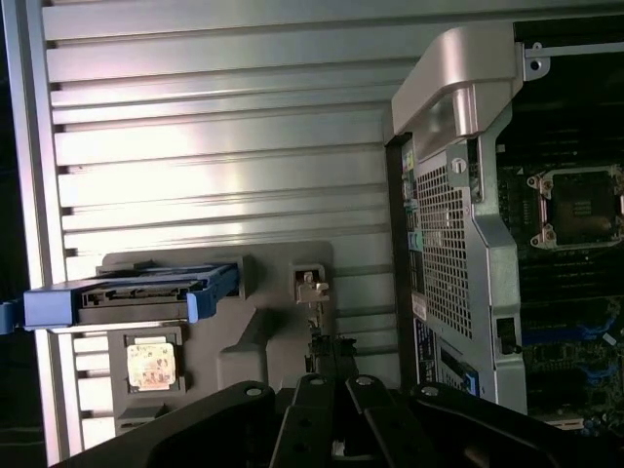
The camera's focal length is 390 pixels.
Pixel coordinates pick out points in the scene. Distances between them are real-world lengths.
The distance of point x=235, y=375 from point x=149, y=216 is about 8.3 inches.
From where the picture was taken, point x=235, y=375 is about 9.0 inches away.
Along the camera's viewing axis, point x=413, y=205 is 13.0 inches out.
